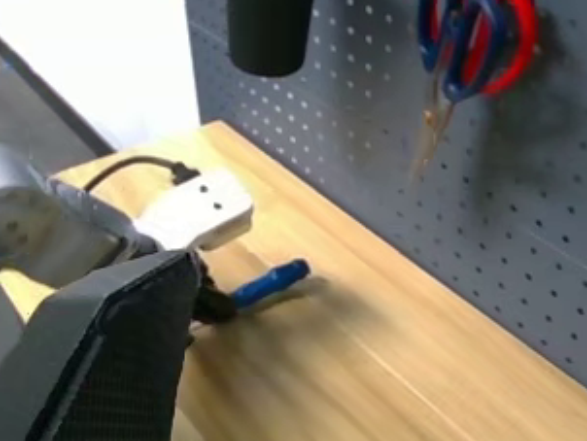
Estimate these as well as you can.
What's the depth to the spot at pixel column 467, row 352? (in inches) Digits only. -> 22.3
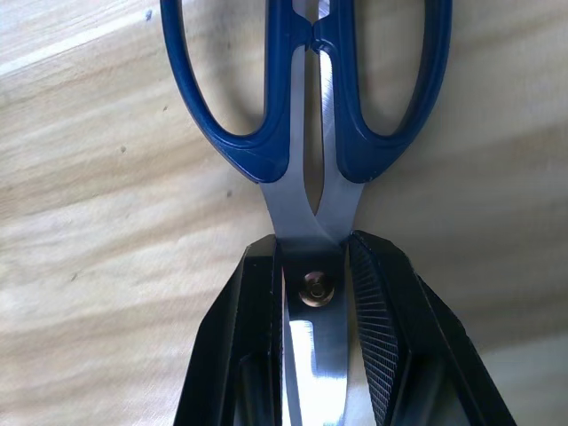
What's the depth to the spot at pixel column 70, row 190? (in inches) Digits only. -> 4.9
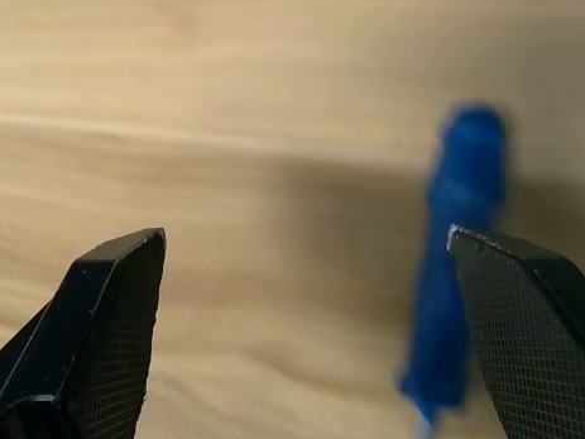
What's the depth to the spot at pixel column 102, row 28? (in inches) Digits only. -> 8.2
